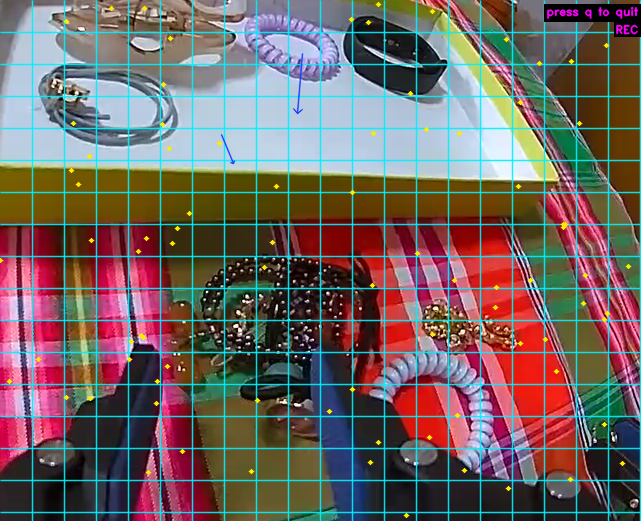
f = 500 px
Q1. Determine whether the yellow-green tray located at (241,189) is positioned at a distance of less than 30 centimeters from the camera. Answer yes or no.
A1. Yes.

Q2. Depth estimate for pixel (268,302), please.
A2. 17.0 centimeters.

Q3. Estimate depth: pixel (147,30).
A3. 18.8 centimeters.

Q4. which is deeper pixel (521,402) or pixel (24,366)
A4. Pixel (521,402).

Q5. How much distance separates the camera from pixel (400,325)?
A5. 19.7 centimeters.

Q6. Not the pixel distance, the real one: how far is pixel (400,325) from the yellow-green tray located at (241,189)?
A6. 8.4 centimeters.

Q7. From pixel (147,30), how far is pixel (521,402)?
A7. 23.2 centimeters.

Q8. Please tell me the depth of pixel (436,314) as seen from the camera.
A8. 20.5 centimeters.

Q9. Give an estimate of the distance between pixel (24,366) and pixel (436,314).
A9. 15.7 centimeters.

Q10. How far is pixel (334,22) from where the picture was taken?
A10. 28.3 centimeters.

